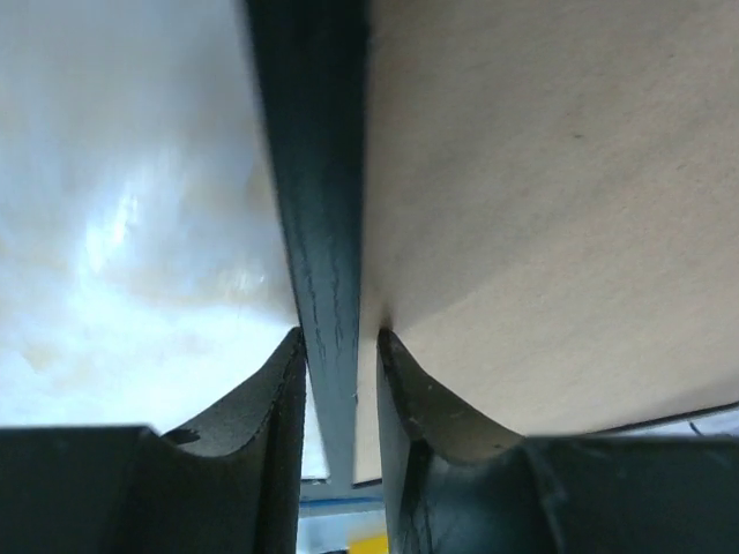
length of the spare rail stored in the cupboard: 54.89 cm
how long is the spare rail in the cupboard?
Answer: 54.89 cm
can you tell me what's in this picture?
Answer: a close-up from a gripper camera shows two dark gripper fingers near a long dark strip, with a shiny whitish surface on one side and a plain tan one on the other.
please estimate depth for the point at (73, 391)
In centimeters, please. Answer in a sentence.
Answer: It's roughly 15.8 centimetres from the lens.
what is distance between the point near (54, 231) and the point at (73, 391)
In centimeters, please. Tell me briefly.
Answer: About 8.6 centimetres, straight-line.
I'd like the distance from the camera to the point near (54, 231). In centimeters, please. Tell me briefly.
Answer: Close to 9.5 centimetres.
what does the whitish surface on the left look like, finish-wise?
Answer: it's glossy, with bright glare and some faint brownish blotches.
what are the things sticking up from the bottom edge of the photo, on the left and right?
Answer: they're the two dark fingers of the gripper.
